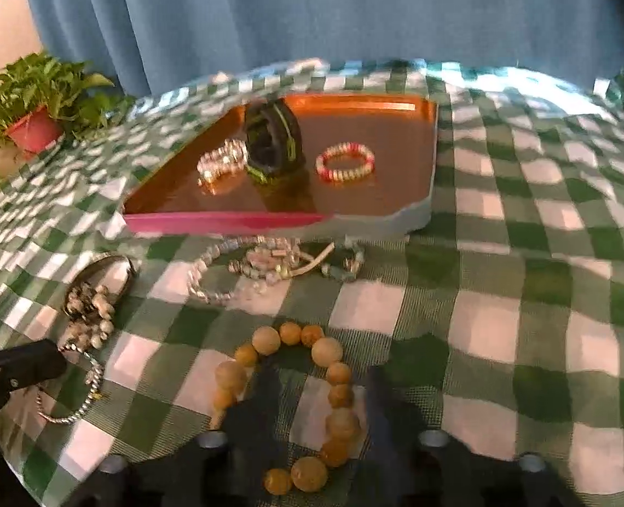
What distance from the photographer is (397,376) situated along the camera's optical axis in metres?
0.124

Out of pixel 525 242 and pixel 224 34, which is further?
pixel 224 34

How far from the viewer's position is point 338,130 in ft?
1.088

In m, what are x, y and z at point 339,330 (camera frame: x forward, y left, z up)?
(0.149, -0.012, -0.035)

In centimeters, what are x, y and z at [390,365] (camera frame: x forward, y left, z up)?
(12.9, -3.2, -4.5)

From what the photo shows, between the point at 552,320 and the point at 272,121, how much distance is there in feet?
0.704

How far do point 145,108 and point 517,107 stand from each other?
75.6 cm

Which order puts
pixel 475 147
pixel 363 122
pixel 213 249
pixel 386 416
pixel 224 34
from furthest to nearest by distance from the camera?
pixel 224 34, pixel 363 122, pixel 475 147, pixel 213 249, pixel 386 416

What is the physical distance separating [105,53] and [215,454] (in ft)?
2.915

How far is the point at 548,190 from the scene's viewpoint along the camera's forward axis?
0.205 m

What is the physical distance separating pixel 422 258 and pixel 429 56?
0.432 meters

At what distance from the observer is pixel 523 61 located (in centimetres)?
37.3

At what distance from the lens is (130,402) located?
0.137 meters

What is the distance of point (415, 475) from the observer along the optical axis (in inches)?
2.22

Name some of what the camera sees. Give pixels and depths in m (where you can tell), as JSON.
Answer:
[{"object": "copper-coloured tray", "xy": [424, 163]}, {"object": "green-and-white checked cloth", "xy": [568, 311], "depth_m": 0.124}]

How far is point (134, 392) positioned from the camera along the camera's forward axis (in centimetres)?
14.2

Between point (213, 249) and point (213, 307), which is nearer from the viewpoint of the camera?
point (213, 307)

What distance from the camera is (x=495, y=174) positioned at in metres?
0.230
